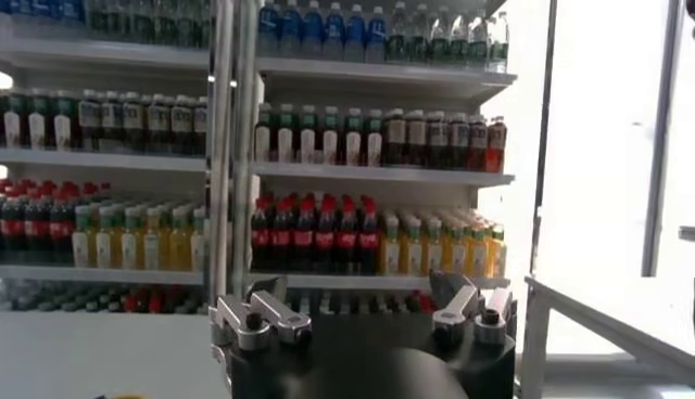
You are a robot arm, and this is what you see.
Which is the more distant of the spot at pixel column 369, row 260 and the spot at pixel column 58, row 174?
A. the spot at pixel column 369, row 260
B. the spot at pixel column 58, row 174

B.

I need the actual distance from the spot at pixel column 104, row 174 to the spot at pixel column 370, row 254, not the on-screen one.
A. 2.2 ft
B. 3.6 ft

B.

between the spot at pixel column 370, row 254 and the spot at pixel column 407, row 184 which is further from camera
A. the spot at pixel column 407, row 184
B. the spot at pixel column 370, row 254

A.

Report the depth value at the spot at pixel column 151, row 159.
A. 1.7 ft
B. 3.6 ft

B.

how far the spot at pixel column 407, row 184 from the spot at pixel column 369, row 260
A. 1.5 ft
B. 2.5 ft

A.

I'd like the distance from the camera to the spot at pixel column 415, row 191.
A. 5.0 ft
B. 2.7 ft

A.

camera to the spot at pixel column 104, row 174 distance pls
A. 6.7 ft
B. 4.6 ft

B.

